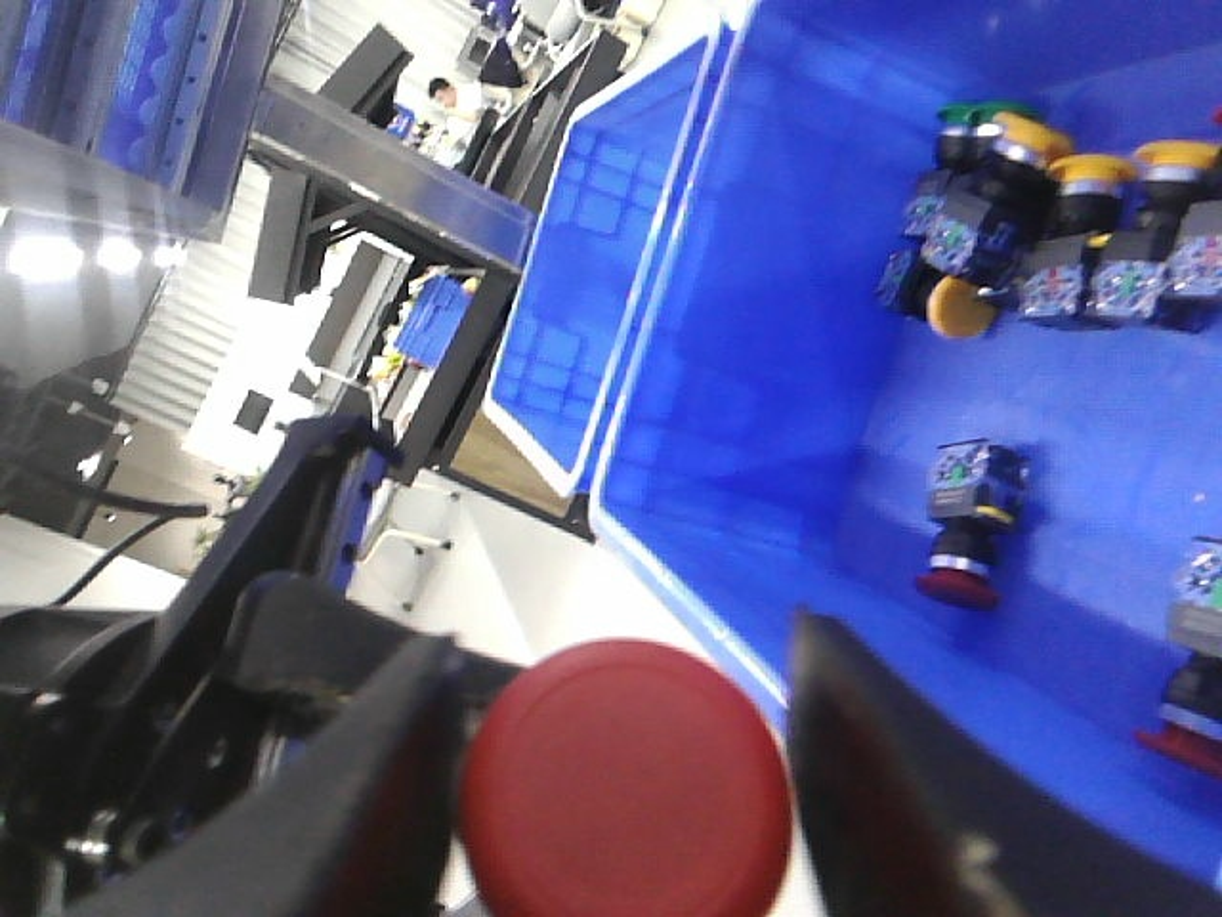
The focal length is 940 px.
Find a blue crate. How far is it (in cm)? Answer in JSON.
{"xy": [625, 157], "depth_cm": 94.4}
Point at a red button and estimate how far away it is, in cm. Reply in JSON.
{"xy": [625, 784], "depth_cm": 10.1}
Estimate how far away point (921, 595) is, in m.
0.502
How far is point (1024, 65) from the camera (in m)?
0.498
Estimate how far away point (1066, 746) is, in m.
0.379
